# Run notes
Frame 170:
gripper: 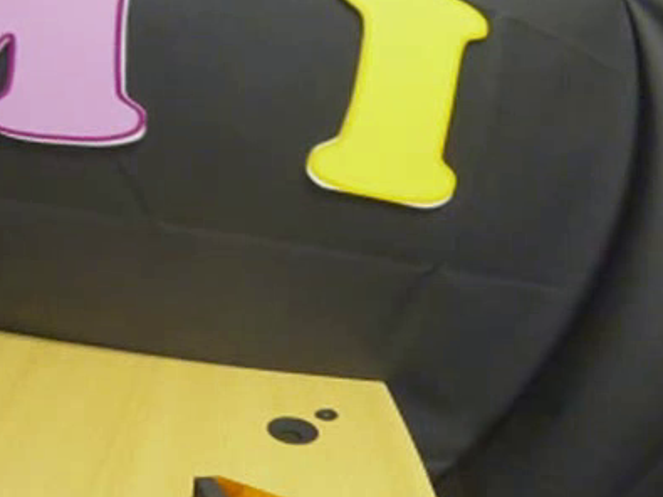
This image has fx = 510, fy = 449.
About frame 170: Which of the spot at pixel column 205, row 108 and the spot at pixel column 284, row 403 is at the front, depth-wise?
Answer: spot at pixel column 205, row 108
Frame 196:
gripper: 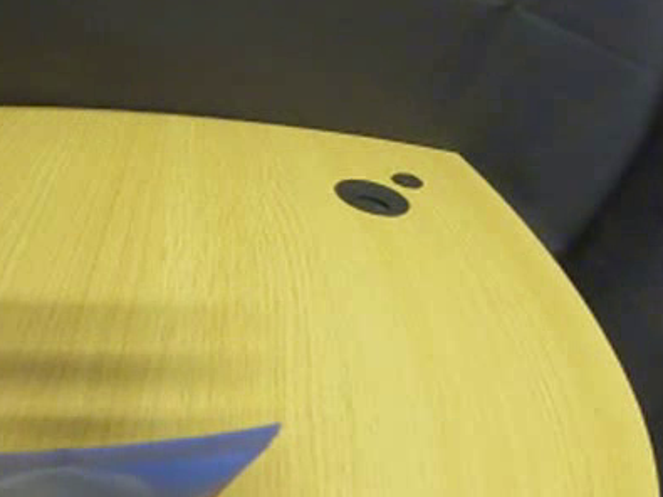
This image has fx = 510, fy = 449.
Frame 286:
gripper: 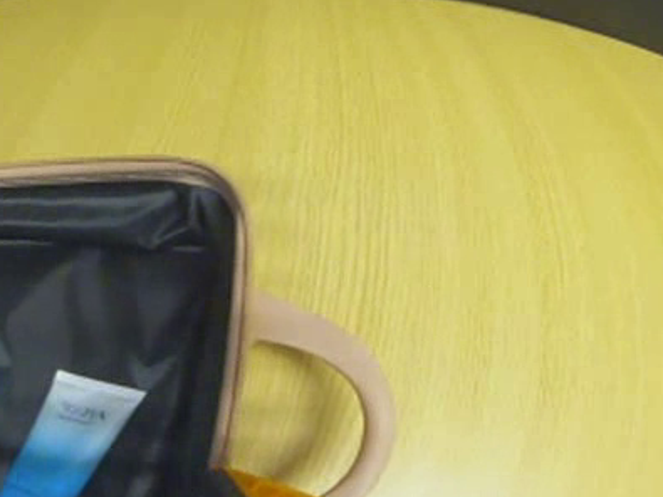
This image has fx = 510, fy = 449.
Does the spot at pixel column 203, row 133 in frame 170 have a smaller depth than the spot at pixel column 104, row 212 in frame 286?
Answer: no
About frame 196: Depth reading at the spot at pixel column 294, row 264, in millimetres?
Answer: 283
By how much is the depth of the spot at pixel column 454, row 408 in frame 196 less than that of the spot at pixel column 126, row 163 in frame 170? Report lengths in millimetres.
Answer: 229
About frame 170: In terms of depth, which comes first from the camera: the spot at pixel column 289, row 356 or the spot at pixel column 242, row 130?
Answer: spot at pixel column 242, row 130
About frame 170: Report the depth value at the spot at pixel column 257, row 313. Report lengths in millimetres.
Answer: 570
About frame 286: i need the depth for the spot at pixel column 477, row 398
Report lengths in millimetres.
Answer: 295
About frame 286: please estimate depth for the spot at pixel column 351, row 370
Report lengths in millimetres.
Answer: 234
